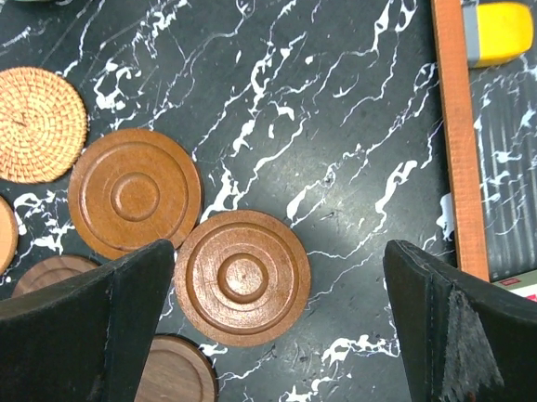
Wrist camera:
How far is the fingertip position from the ringed coaster near <135, 192>?
1) 11.6 centimeters
2) 33.2 centimeters
3) 19.6 centimeters
-> 3) 19.6 centimeters
